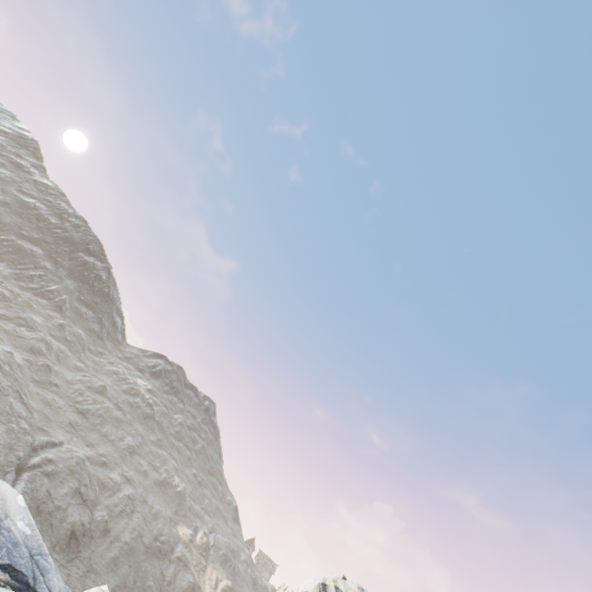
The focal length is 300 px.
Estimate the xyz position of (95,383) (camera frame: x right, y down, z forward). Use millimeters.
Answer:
(-37845, 16519, 55938)

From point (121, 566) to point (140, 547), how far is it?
15.3 feet

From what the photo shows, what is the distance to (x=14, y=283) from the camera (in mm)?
57750

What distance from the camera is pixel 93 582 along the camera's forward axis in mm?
24641

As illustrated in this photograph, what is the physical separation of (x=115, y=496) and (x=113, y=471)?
5.46 m

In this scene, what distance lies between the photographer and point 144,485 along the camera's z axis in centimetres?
4578

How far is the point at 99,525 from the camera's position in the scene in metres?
29.7

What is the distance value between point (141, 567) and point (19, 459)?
17.4m

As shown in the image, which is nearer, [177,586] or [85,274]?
[177,586]

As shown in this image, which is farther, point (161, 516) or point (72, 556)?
point (161, 516)

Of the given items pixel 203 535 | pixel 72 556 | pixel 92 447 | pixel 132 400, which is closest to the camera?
pixel 72 556

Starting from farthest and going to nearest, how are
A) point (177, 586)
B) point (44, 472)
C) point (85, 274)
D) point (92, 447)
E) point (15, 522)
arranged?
point (85, 274), point (92, 447), point (177, 586), point (44, 472), point (15, 522)

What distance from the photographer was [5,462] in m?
23.7

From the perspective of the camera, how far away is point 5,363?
33.7 m

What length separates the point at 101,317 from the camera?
79.9 metres

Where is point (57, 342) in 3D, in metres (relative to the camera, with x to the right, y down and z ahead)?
(-44.84, 8.79, 55.72)

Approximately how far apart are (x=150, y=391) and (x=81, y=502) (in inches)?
2086

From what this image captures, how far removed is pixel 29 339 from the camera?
4538 cm

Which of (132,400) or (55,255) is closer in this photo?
(132,400)

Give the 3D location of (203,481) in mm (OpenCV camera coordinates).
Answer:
(-23574, 47031, 75062)

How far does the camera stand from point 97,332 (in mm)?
76375

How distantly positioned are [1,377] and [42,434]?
731cm

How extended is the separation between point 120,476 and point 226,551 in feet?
86.8
